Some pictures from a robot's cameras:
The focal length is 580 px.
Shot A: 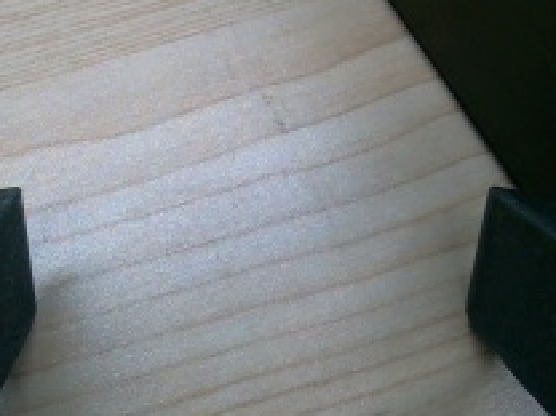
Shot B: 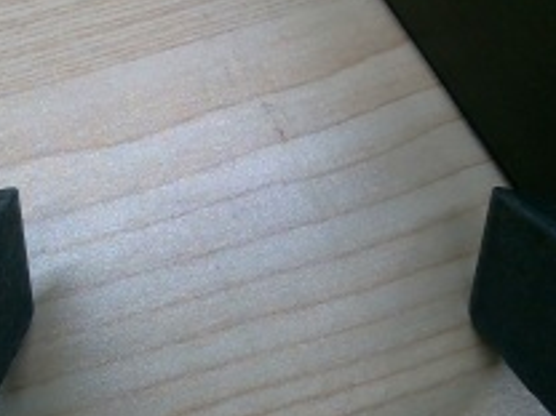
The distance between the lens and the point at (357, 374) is 10cm.
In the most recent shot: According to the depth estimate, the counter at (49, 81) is 12cm from the camera.
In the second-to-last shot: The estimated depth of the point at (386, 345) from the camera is 10cm.
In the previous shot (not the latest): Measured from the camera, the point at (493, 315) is 9cm away.
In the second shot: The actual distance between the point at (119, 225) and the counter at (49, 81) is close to 4cm.
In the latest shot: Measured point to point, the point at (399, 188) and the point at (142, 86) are 6cm apart.
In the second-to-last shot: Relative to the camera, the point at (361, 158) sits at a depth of 12cm.
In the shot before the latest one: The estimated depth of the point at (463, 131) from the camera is 12cm.
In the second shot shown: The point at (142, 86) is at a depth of 12cm.
